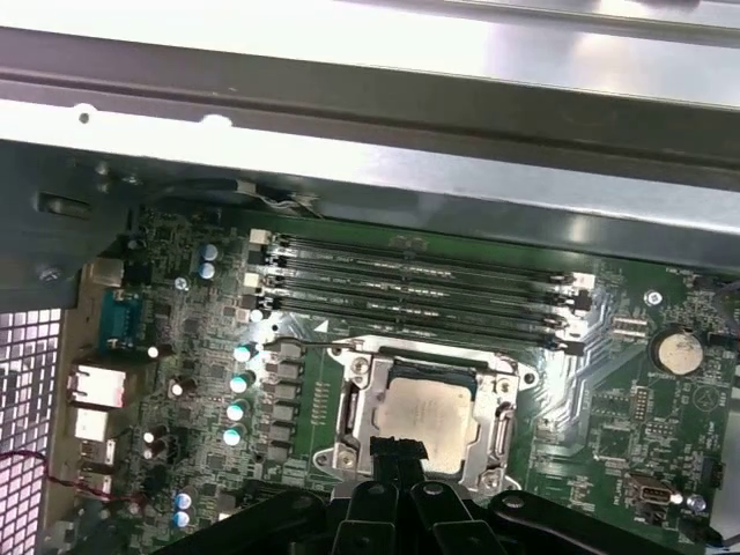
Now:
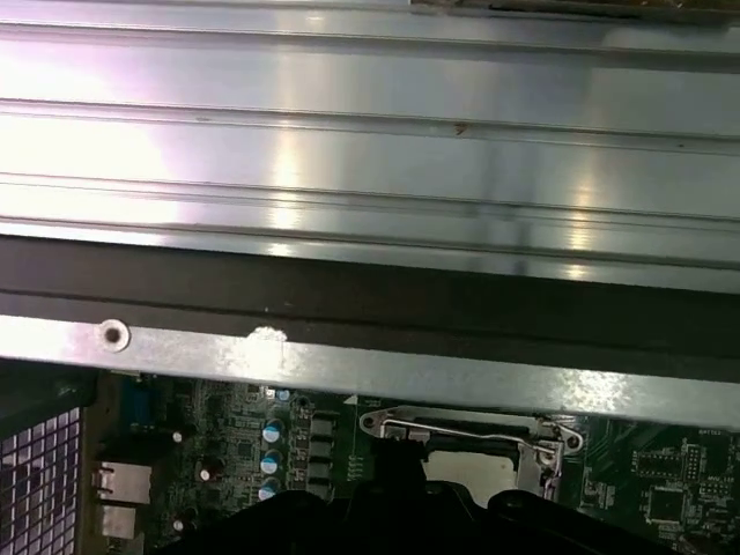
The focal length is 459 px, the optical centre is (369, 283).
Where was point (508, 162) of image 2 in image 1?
hidden
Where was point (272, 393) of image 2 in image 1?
[246, 318]
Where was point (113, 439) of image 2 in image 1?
[92, 349]
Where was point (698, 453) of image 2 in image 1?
[646, 395]
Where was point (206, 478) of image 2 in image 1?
[178, 393]
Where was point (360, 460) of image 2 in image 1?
[326, 386]
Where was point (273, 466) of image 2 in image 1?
[242, 386]
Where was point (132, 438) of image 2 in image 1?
[110, 352]
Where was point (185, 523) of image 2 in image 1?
[155, 437]
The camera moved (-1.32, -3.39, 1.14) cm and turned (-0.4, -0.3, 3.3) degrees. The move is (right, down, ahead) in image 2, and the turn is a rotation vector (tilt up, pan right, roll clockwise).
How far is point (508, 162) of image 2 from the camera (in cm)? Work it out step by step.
Same point in image 1: hidden, so can't triangulate
Depth by eye: about 23.2 cm
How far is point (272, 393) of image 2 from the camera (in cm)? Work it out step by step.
Same point in image 1: (246, 318)
Lens distortion: small
Corrected for the turn = (246, 318) rotated by (0.4, 0.3, -3.3) degrees = (251, 322)
Disparity in y = 322 - 393 = -71 px
Pixels from centre = 322 - 283 = 39 px
Depth = (focal length * move down - pixels from centre * move ahead) / disparity = (459 * (-3.39) - 39 * 1.14) / (-71) = (-1556.01 - 44.46) / (-71) = -1600.47 / (-71) = 22.5 cm
